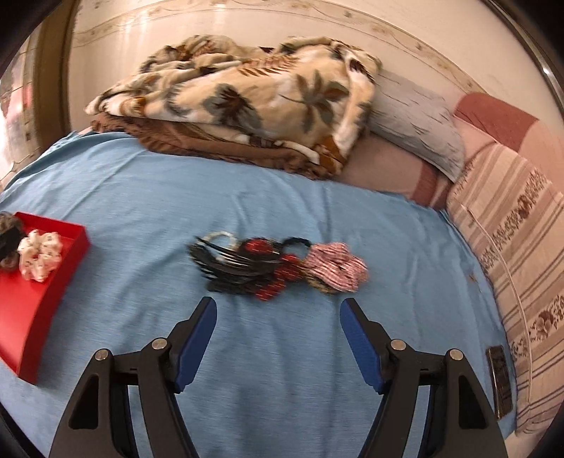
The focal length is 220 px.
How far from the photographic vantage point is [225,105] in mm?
390

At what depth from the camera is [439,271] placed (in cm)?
35.6

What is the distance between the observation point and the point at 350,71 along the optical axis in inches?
14.66

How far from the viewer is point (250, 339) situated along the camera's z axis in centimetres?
21.3

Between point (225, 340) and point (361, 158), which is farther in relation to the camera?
point (361, 158)

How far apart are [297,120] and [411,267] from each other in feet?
1.264

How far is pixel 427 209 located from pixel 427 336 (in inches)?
17.89

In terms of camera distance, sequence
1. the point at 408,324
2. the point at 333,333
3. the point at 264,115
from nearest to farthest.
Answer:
the point at 333,333
the point at 408,324
the point at 264,115

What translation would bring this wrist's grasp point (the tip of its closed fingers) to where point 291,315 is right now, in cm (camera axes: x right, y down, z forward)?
(1.4, 4.8, 11.5)

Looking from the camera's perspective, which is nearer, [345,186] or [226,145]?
[226,145]

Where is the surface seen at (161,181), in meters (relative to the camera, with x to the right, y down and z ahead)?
(-0.235, -0.124, 0.377)

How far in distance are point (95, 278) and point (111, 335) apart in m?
0.089

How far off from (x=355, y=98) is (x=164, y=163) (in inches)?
17.96

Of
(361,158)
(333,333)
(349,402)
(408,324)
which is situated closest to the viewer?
(349,402)

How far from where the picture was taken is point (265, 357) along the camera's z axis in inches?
7.92

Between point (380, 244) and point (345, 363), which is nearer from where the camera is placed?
point (345, 363)

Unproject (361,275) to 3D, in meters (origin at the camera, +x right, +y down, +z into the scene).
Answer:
(0.114, 0.044, 0.279)

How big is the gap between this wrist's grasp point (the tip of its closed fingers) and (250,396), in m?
0.119

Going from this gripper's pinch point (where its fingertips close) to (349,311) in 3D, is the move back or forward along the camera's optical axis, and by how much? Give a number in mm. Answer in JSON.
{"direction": "back", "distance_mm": 29}

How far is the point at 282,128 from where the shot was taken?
43.5 centimetres

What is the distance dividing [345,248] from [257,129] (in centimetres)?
32.8

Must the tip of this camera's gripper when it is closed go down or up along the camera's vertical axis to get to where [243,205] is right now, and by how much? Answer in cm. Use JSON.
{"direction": "up", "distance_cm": 10.3}

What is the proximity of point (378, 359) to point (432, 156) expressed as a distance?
63.1cm

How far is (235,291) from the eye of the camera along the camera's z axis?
0.243 metres

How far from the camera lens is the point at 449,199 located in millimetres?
520

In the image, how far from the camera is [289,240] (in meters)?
0.324

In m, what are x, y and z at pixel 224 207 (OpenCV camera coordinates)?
(-0.092, -0.061, 0.357)
